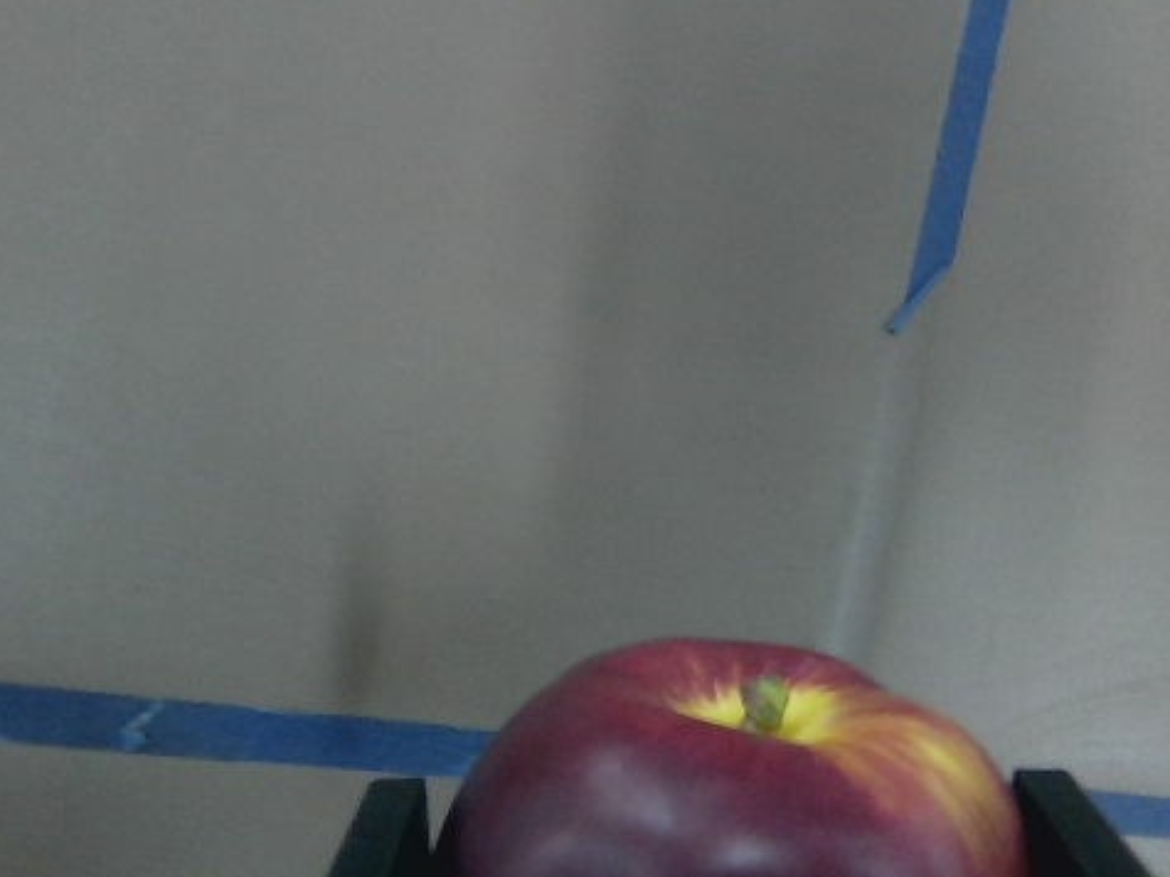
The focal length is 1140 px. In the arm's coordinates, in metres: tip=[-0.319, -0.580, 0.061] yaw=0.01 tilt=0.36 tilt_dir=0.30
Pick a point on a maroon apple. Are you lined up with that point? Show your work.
Maroon apple: at (703, 814)
Spot straight below the gripper: (713, 815)
Gap right in the picture ≈ -0.012 m
Gap up in the picture ≈ 0.011 m
Picture right, in the arm's axes = (cos(yaw), sin(yaw)) = (cos(0.01), sin(0.01)) = (1.000, 0.010)
Picture up, in the arm's axes = (-sin(yaw), cos(yaw)) = (-0.010, 1.000)
Move = gap right · picture right + gap up · picture up = -0.012 · (1.000, 0.010) + 0.011 · (-0.010, 1.000) = (-0.012, 0.011) m
Goal = tip + move = (-0.319, -0.580) + (-0.012, 0.011) = (-0.331, -0.569) m
Length of the move = √((-0.012)² + 0.011²) = 0.016 m
Lined up (within 0.02 m)? 0.016 < 0.02, so yes
